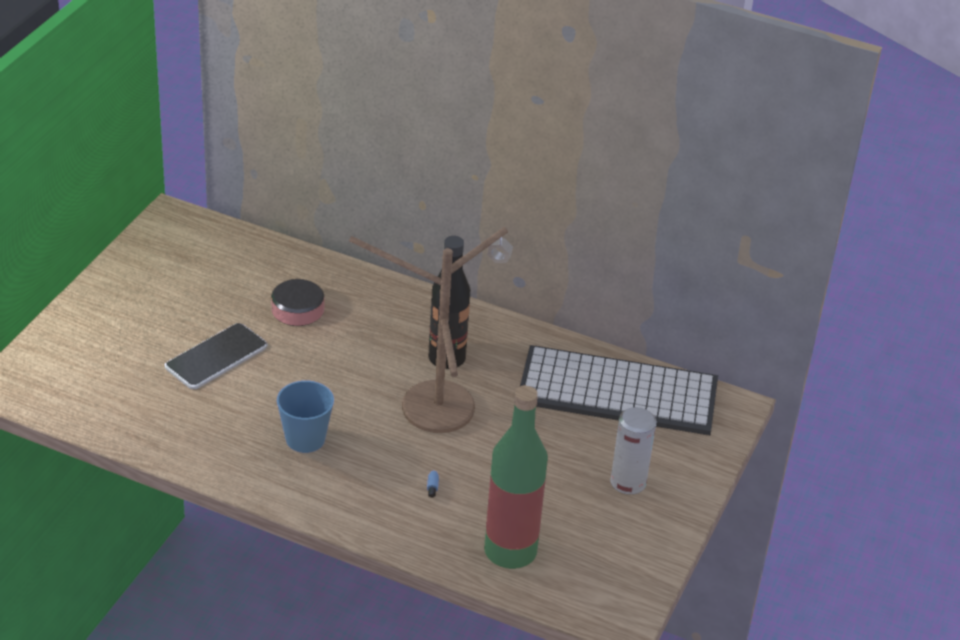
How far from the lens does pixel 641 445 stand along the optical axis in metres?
2.75

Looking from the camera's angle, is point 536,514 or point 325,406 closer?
point 536,514

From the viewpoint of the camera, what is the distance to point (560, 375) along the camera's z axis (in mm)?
2989

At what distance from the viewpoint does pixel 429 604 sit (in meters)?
3.71

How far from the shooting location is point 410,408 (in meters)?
2.91

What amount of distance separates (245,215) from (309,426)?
81.0 cm

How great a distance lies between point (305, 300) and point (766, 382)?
78.8 cm

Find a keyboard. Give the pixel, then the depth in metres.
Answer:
[620,388], 2.971 metres

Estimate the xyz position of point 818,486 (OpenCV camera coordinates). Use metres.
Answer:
(0.709, 0.349, 4.018)

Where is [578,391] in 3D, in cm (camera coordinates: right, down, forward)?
(15.2, 11.0, 296.1)

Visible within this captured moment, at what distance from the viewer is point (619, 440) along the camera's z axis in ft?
9.07

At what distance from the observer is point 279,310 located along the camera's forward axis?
3050 millimetres

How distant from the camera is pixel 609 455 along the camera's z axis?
113.45 inches

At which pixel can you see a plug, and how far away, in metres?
(432,484), 2.791 metres

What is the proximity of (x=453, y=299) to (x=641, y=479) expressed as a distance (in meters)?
0.40

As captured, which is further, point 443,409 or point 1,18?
point 1,18

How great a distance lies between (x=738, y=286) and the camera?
10.256ft

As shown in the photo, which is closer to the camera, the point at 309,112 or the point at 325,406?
the point at 325,406

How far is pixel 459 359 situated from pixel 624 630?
1.879 feet
